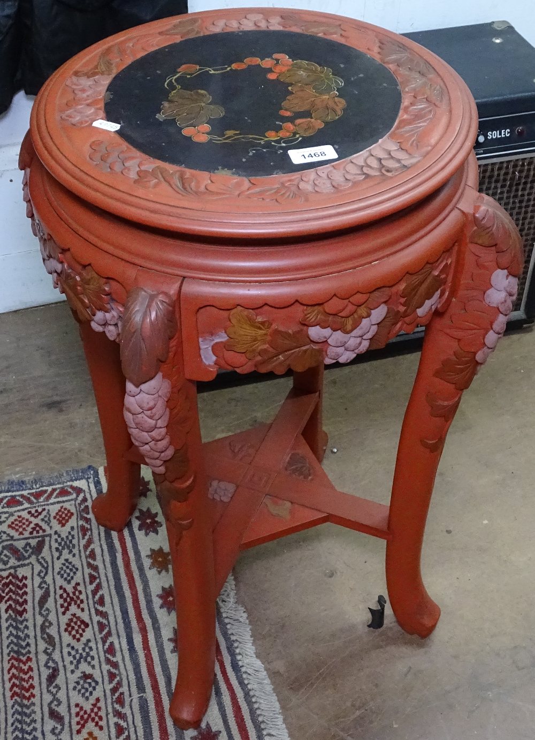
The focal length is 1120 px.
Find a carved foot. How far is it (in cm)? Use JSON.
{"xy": [189, 706], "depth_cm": 138.0}
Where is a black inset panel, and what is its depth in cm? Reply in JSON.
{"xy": [252, 102], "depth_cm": 118.8}
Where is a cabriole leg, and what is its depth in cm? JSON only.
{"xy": [443, 395], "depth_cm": 123.2}
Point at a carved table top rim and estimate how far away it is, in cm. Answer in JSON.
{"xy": [255, 211], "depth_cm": 102.4}
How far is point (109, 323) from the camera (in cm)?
111.4
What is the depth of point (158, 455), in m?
1.110
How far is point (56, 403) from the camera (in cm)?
186.5
